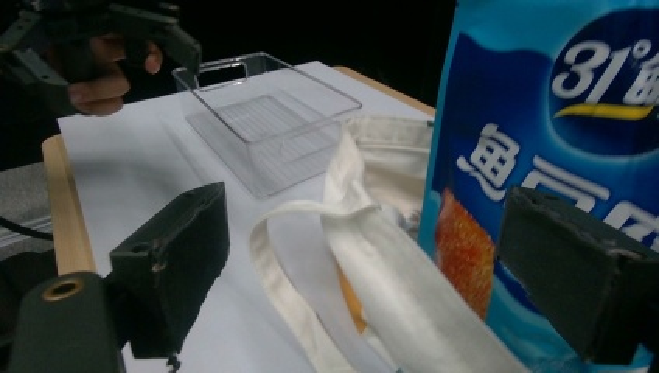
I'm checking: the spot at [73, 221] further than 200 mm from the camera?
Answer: Yes.
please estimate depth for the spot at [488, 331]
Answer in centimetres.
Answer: 15.7 cm.
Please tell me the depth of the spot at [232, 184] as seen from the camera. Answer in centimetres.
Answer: 41.1 cm.
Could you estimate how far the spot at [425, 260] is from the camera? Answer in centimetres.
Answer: 19.0 cm.
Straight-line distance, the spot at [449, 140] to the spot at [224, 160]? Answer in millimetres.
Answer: 306 mm.
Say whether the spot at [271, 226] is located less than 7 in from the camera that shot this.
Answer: No.
